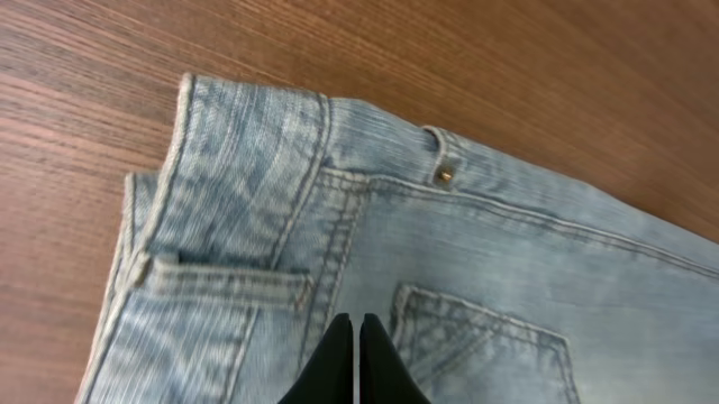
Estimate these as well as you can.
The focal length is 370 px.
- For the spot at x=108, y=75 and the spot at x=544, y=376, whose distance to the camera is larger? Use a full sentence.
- Given the spot at x=108, y=75 and the spot at x=544, y=376, the farther one from the lens is the spot at x=544, y=376.
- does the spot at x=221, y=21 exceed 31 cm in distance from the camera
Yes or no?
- no
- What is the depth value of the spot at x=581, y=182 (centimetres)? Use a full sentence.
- The spot at x=581, y=182 lies at roughly 21.9 cm from the camera.
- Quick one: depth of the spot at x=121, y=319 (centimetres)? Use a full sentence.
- In this image, the depth of the spot at x=121, y=319 is roughly 13.2 cm.
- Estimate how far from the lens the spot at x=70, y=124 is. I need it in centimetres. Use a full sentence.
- The depth of the spot at x=70, y=124 is 13.0 cm.
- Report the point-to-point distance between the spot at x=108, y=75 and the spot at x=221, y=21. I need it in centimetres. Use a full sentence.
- The 3D distance between the spot at x=108, y=75 and the spot at x=221, y=21 comes to 4.8 cm.
